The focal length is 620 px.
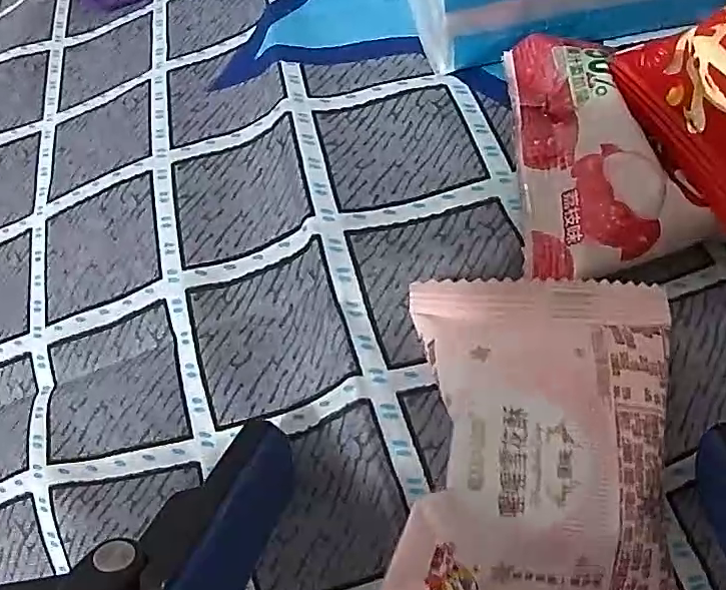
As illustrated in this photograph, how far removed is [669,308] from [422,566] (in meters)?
0.074

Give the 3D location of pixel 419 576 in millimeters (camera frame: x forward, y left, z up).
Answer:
(92, -7, -45)

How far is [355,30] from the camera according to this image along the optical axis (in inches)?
6.70

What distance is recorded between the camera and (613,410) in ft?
0.327

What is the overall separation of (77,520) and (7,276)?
2.89 inches

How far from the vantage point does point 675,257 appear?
0.408 feet

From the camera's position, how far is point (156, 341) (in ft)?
0.451

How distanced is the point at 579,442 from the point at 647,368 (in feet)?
0.068

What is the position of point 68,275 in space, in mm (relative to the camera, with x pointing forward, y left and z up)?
(151, 79, 4)

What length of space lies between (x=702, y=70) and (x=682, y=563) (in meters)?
0.099

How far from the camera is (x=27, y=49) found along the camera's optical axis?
0.642 feet

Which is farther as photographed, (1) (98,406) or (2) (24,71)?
(2) (24,71)

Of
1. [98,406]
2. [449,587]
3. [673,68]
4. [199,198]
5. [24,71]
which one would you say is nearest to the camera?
[449,587]

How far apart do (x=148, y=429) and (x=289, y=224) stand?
57mm

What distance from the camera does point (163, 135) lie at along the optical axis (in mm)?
165

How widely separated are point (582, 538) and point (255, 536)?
0.175 ft

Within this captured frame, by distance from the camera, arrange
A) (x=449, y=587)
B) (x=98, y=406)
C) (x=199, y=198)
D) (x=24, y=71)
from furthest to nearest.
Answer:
1. (x=24, y=71)
2. (x=199, y=198)
3. (x=98, y=406)
4. (x=449, y=587)

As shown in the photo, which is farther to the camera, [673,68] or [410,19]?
[410,19]

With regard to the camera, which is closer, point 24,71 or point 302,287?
point 302,287

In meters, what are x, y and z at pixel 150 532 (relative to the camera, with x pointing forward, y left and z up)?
(0.083, 0.033, -0.034)

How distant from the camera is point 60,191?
0.164m

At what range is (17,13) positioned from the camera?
0.680 feet

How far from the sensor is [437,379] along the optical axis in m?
0.112
